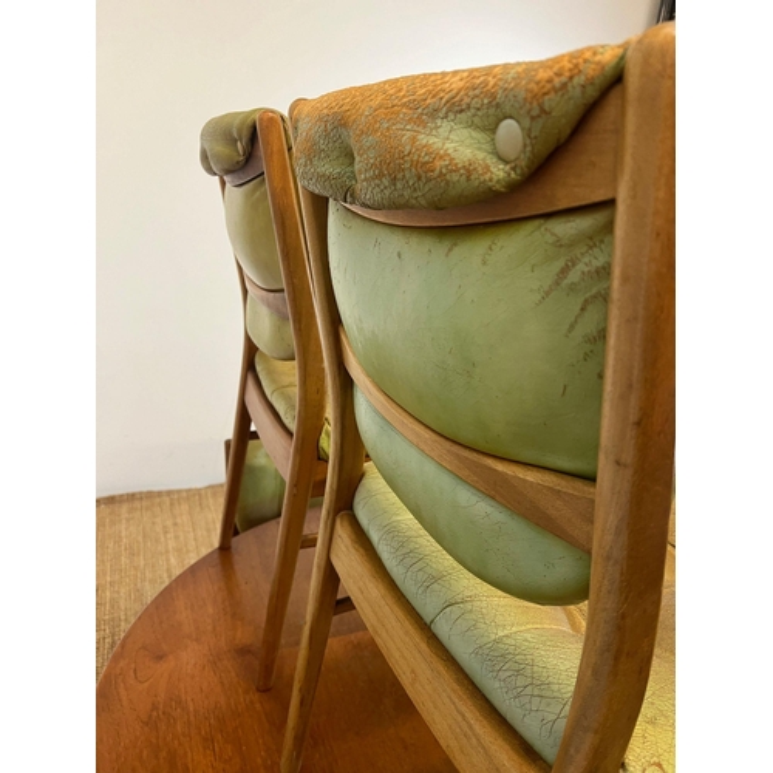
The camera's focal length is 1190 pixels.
deeper object, the chair back rest at (478, 296) vs the chair leg at (286, 551) = The chair leg.
distance camera to the wooden chair at (271, 351) = 1.77 m.
the wooden chair at (271, 351) longest visible dimension = 0.80 m.
